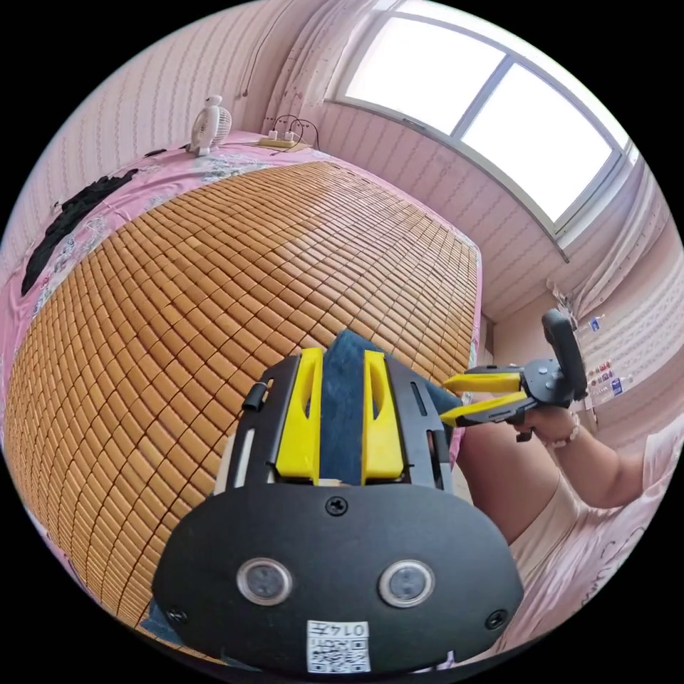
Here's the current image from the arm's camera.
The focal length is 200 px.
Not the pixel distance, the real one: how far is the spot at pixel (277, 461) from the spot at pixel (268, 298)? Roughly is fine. Close to 27 cm.
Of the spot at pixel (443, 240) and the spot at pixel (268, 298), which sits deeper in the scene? That's the spot at pixel (443, 240).
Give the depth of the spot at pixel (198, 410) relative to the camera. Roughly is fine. The camera is 19 cm from the spot at pixel (198, 410).
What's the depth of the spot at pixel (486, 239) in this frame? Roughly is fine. Roughly 130 cm.
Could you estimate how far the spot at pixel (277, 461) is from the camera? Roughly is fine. 6 cm or so.
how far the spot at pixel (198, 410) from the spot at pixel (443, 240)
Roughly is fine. My estimate is 81 cm.
